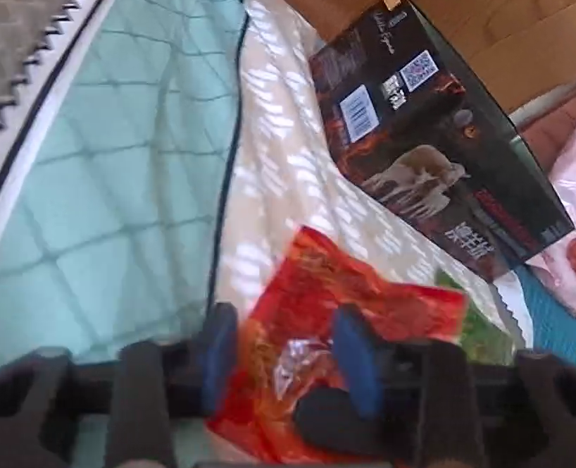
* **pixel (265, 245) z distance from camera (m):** 0.188
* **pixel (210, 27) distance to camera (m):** 0.244
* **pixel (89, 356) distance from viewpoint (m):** 0.113
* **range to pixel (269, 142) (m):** 0.234
